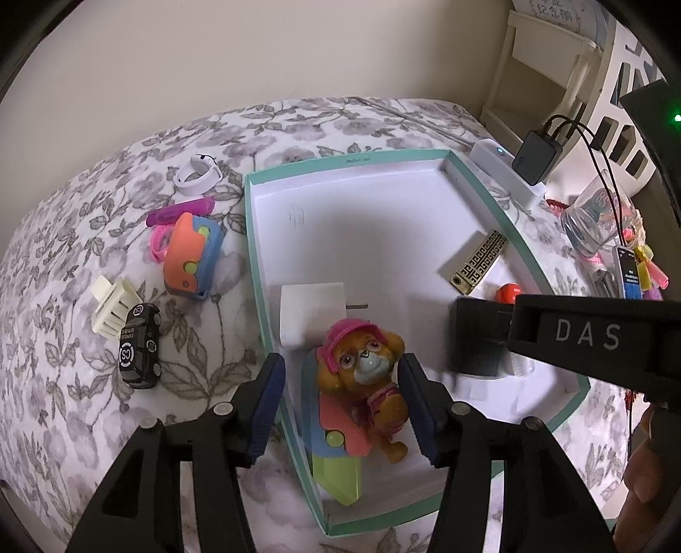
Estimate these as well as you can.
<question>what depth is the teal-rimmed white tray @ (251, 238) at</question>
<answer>Looks like 7.4 inches.</answer>
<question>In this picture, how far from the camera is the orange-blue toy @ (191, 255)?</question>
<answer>I'd say 7.3 inches.</answer>
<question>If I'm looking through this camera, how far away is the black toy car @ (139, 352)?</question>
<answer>It's 5.8 inches away.</answer>
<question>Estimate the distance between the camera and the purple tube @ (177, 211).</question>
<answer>8.1 inches, roughly.</answer>
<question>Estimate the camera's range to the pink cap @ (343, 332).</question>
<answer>Roughly 4.8 inches from the viewpoint.</answer>
